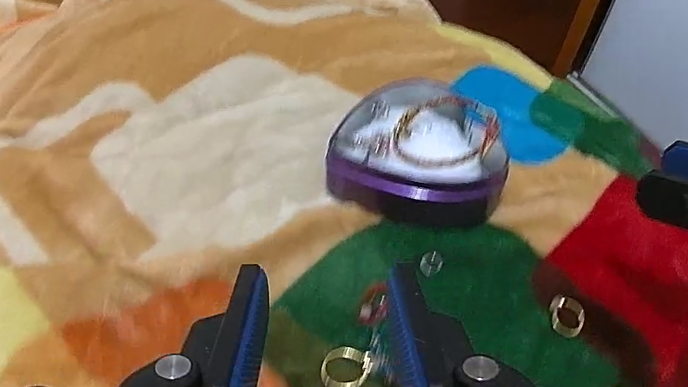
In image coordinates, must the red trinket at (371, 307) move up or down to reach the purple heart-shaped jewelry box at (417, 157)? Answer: up
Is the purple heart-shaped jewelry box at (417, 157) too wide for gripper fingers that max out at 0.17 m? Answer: No
